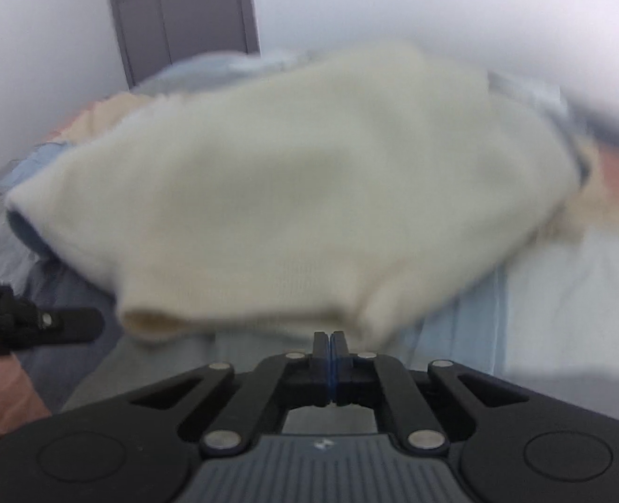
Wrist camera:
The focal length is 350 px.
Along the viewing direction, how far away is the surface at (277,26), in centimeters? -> 124
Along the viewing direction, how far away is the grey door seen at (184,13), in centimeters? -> 133
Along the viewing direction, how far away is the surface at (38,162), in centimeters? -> 55
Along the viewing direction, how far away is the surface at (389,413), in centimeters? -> 7
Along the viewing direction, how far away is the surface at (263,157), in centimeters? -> 27
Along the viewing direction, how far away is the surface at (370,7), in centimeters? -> 106
